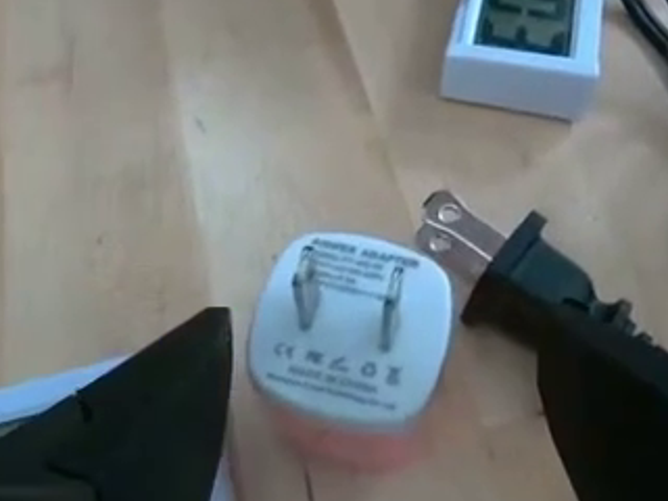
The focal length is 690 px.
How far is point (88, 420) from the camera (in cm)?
7.0
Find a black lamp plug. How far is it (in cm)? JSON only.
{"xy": [527, 274], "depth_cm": 12.7}
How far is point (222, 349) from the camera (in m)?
0.098
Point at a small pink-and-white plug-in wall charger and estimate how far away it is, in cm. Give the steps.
Position in the image: (347, 353)
Opposite edges: (253, 320), (439, 374)
Size in the image = sqrt((439 - 253)^2 + (374 - 320)^2) = 194 px
Actual size: about 2.9 cm
Distance from the camera = focal length * actual size / size in the image = 690 * 2.9 / 194 = 10.3 cm
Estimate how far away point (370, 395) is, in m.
0.101
